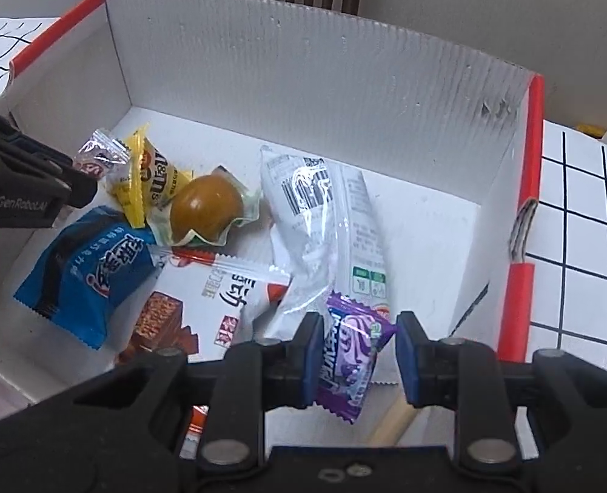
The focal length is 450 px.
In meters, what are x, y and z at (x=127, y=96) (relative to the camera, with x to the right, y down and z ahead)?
(-0.139, -0.113, 0.318)

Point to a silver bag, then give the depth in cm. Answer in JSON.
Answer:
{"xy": [322, 216], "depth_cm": 23.2}

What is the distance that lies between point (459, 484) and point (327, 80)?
23.2 centimetres

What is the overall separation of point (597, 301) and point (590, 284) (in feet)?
0.043

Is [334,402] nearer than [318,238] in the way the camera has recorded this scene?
Yes

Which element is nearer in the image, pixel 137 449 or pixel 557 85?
pixel 137 449

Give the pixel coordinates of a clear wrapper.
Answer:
(207,204)

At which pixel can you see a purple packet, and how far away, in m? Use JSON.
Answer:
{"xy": [349, 356], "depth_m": 0.139}

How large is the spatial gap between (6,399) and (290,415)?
6.54 inches

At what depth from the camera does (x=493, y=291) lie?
153mm

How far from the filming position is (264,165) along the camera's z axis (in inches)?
9.76

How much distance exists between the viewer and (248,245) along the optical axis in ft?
0.848

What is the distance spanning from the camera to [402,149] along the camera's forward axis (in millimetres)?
264

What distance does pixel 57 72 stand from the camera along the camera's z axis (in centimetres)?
23.7

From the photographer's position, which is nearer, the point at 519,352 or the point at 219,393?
the point at 219,393

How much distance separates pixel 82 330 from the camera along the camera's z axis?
0.211 m

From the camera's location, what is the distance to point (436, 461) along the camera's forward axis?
5.6 centimetres

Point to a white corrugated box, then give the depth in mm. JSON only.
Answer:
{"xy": [310, 63], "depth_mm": 241}

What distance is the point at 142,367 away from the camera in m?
0.087

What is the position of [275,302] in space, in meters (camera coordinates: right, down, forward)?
(-0.014, 0.028, 0.225)

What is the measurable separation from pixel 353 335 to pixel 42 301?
176 millimetres

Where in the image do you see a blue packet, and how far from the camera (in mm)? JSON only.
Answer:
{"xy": [79, 277], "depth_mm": 211}
